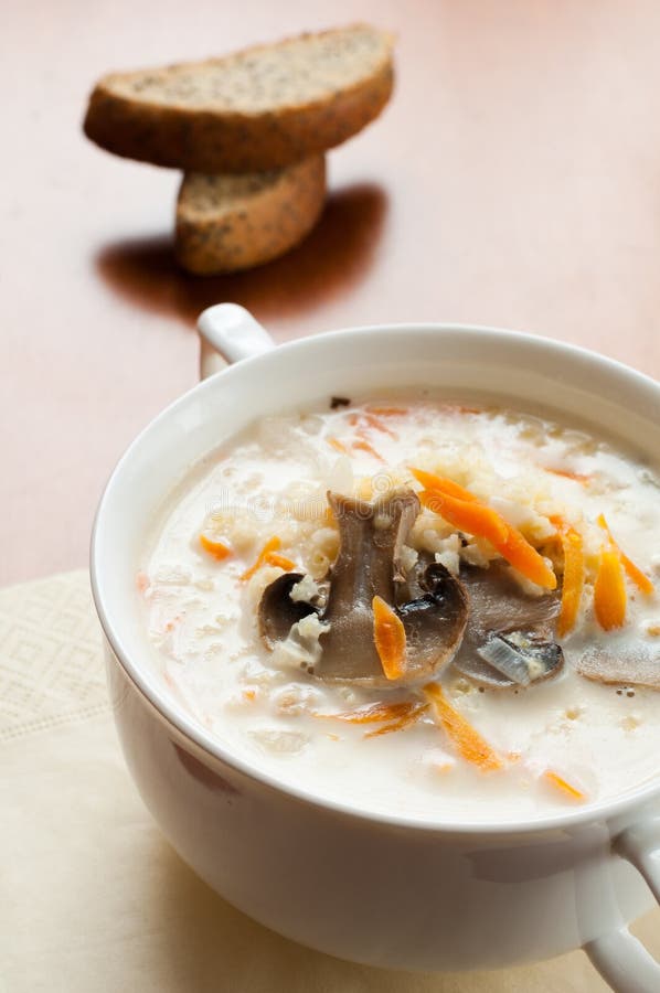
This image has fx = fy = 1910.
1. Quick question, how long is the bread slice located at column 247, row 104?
approximately 91 mm
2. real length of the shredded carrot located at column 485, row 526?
approximately 34 mm
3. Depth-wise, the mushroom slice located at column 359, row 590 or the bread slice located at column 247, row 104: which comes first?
the mushroom slice
